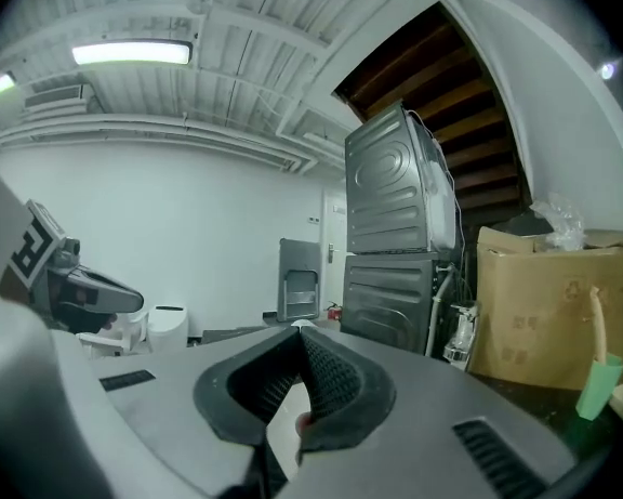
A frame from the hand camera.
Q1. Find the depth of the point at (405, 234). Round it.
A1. 2 feet

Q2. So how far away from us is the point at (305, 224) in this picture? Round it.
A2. 8 feet

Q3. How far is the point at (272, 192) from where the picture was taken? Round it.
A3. 7 feet

